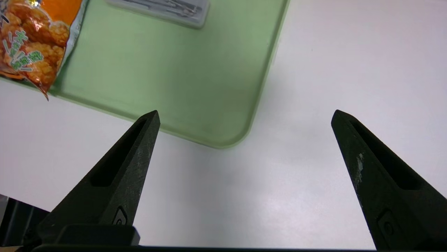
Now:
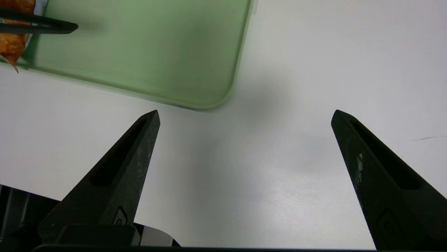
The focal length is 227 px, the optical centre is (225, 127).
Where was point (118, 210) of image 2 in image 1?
on the gripper
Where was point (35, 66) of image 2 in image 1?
[62, 92]
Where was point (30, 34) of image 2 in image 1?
[62, 64]
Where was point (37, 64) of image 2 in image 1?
[64, 90]
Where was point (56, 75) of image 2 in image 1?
[81, 103]
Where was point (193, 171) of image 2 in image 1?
[207, 204]
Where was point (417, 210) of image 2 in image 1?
on the gripper
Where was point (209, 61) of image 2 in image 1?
[230, 102]
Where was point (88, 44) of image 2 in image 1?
[114, 76]
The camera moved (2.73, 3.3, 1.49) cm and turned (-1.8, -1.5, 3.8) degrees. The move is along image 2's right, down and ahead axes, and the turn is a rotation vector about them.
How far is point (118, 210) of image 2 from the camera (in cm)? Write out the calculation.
Match in image 1: it moves with the camera, so can't triangulate
Depth ≈ 7.2 cm
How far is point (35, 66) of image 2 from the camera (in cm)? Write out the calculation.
Match in image 1: (62, 92)
Lens distortion: small
With the camera's turn undone = (62, 92) rotated by (1.8, 1.5, -3.8) degrees = (68, 96)
Disparity in x = 68 - 35 = 33 px
Pixels from centre = 68 - 225 = -157 px
Depth = (focal length × move right - pixels from centre × move ahead) / disparity = (227 × 2.73 - (-157) × 1.49) / 33 = (619.71 - (-233.93)) / 33 = 853.64 / 33 = 25.9 cm
